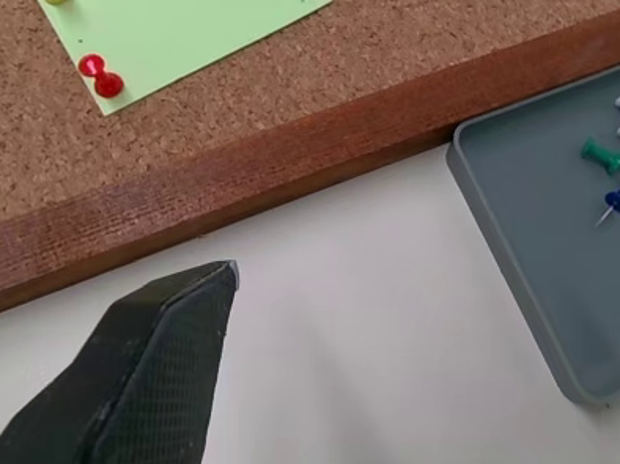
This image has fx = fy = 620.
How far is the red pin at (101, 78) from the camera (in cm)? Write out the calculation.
Actual size ≈ 1.3 cm
Edges: (82, 57), (115, 93)
Size in the image = sqrt((115 - 82)^2 + (93 - 57)^2) = 49 px
Distance from the camera = focal length * actual size / size in the image = 620 * 1.3 / 49 = 16.4 cm
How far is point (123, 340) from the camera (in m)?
0.068
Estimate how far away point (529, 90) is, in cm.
19.3
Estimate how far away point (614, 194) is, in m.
0.187
